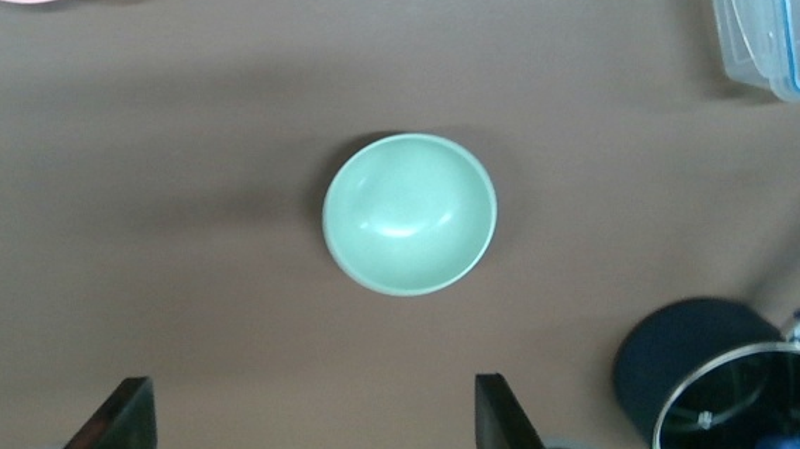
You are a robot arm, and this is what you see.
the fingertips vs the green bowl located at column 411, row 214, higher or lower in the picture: lower
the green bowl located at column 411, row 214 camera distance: 47.1cm
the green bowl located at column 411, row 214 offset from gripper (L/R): 6.5cm right
